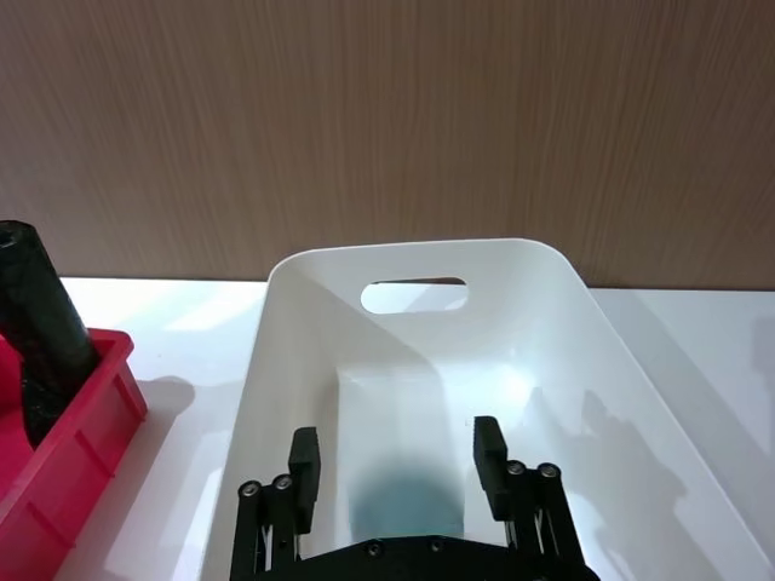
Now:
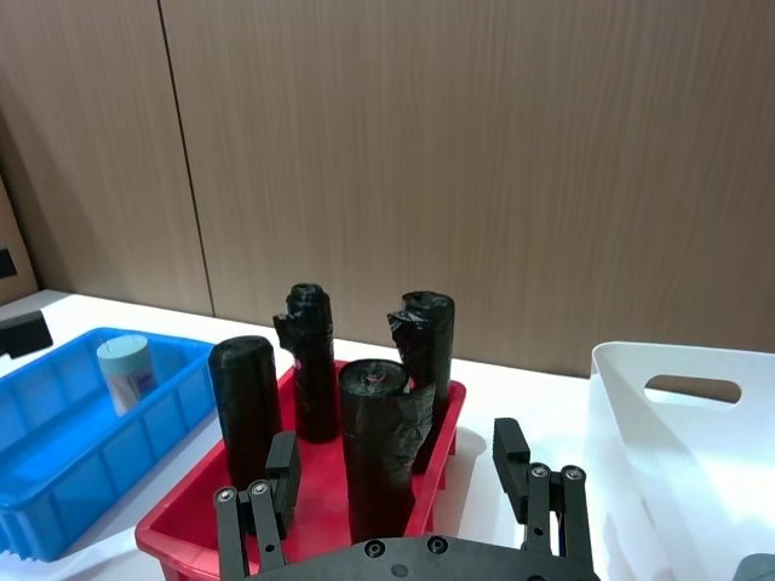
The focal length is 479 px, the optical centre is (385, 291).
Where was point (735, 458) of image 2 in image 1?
[474, 359]
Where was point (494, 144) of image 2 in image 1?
out of view
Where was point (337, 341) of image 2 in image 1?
hidden
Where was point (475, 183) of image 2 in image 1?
[131, 36]
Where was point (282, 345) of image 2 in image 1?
out of view
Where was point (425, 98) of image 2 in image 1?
out of view
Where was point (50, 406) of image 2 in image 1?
out of view
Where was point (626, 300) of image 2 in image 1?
[365, 183]
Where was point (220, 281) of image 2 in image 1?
out of view
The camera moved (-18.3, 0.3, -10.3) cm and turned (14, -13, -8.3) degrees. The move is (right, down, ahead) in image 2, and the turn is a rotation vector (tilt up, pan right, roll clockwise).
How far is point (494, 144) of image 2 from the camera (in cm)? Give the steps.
Match in image 1: out of view, so can't triangulate
Depth ≈ 51.7 cm
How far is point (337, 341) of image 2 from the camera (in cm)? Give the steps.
Match in image 1: hidden, so can't triangulate
Depth ≈ 68.5 cm
